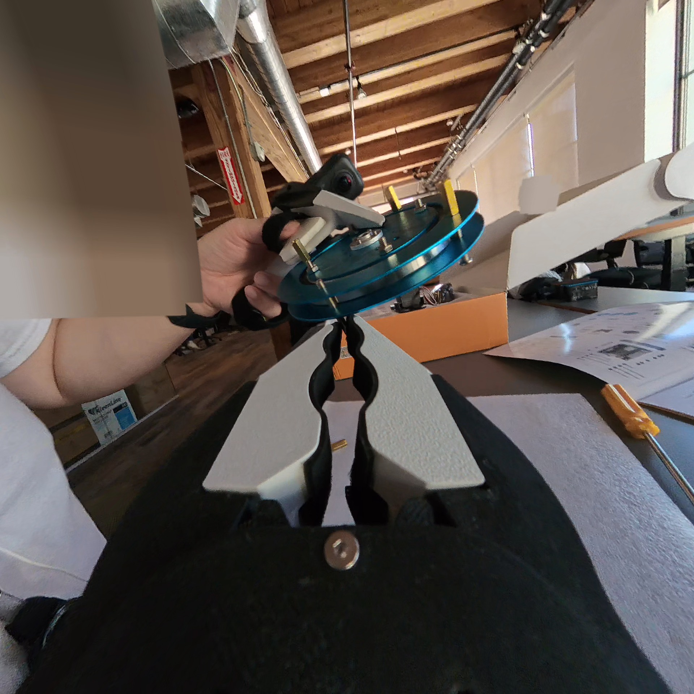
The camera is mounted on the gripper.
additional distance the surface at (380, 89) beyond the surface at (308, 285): 12.6 feet
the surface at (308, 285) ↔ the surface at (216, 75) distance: 10.8 feet
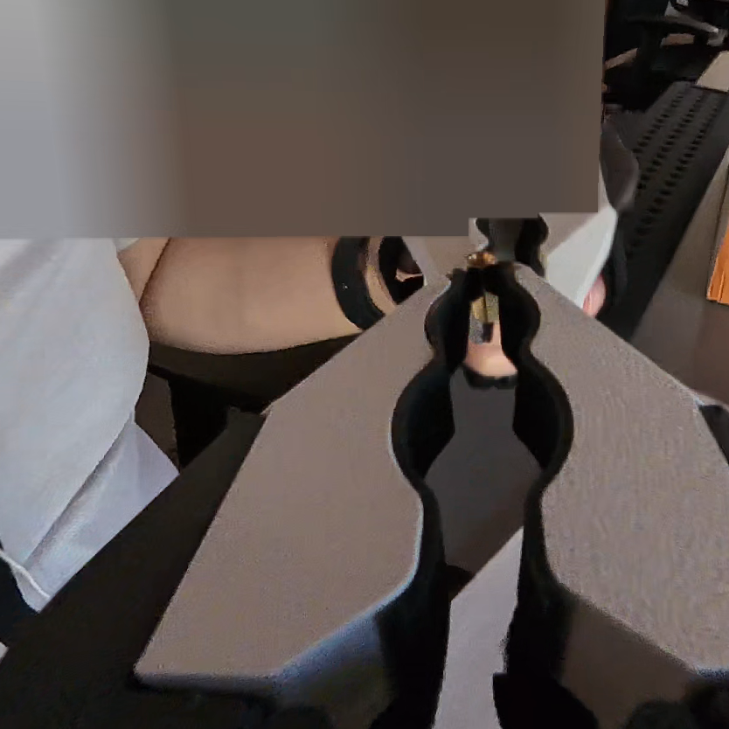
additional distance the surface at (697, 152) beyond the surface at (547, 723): 1.3 feet
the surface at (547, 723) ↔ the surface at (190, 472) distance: 0.7 feet
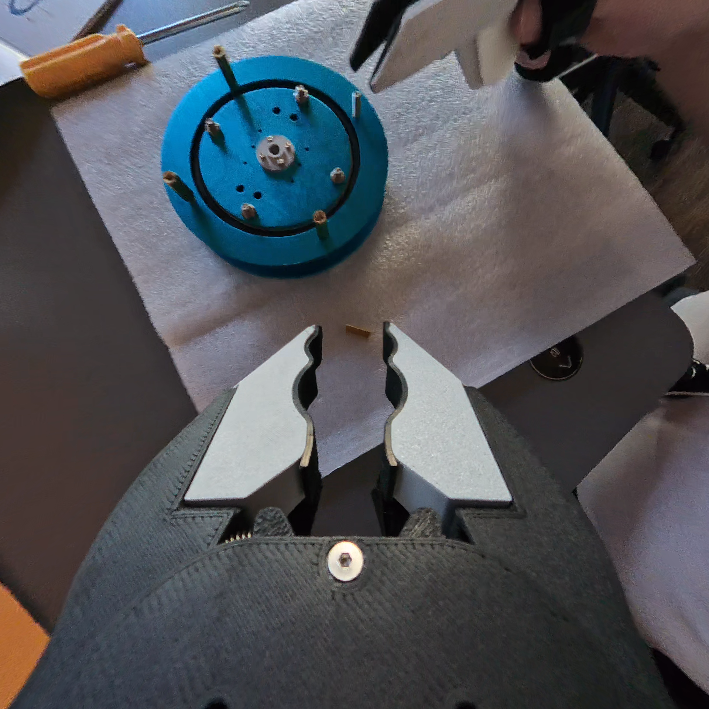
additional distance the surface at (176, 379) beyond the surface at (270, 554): 0.4 feet
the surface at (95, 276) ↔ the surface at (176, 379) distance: 0.3 feet
